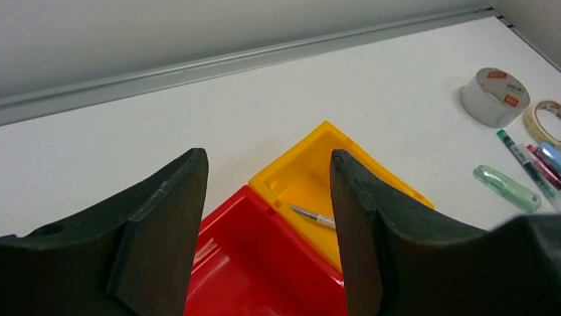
**how much further forward from fingertips to the yellow container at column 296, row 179
(in mm) Just the number.**
144

**Which way, and how far, should the hand shift sideways to be centered on the yellow container (mm)?**
right by 22

